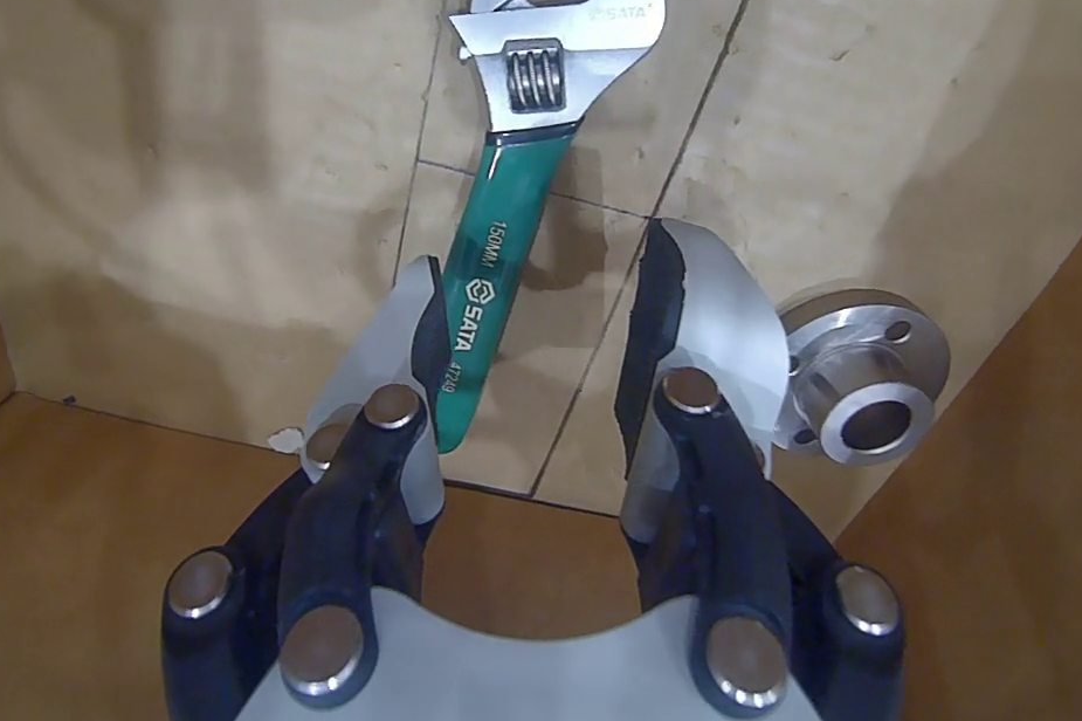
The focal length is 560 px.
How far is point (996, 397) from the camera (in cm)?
15.4
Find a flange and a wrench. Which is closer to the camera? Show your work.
Flange: pixel (860, 380), depth ≈ 14.0 cm
Wrench: pixel (546, 23), depth ≈ 11.0 cm
Depths: 11.0 < 14.0
Answer: wrench
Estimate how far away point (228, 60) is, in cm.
11.9
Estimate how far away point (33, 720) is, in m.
0.112
